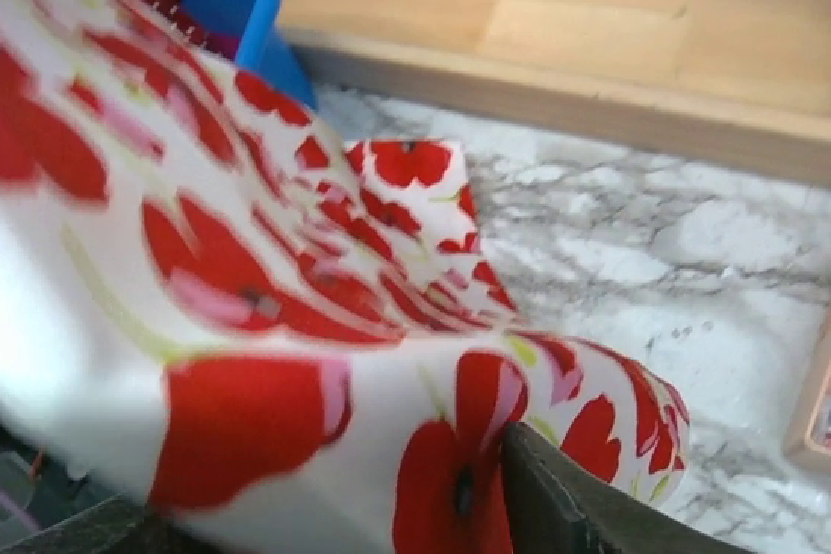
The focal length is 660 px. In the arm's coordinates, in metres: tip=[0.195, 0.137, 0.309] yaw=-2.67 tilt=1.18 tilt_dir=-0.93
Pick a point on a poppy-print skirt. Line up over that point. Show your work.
Poppy-print skirt: at (259, 423)
Where the gripper would land: (381, 435)
Gap right in the picture ≈ 0.011 m, ignoring height (the point only appears left of the landing spot because of the viewpoint)
Gap up in the picture ≈ -0.008 m
Picture right, in the arm's axes = (cos(yaw), sin(yaw)) = (cos(-2.67), sin(-2.67)) = (-0.891, -0.454)
Picture up, in the arm's axes = (-sin(yaw), cos(yaw)) = (0.454, -0.891)
Move = gap right · picture right + gap up · picture up = 0.011 · (-0.891, -0.454) + (-0.008) · (0.454, -0.891) = (-0.013, 0.002) m
New position = tip + move = (0.195, 0.137) + (-0.013, 0.002) = (0.182, 0.139) m
Length of the move = √((-0.013)² + 0.002²) = 0.013 m
Already lined up (within 0.02 m)? 0.013 < 0.02, so yes
